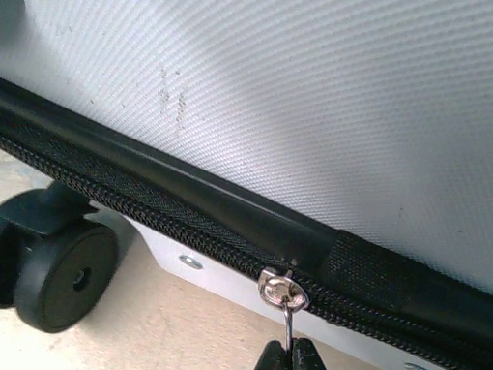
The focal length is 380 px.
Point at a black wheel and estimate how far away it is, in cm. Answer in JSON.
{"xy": [68, 270], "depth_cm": 17.2}
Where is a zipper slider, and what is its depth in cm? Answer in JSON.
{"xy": [280, 292], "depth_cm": 9.4}
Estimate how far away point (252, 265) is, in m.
0.096
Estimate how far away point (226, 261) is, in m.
0.098
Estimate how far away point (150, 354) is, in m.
0.201
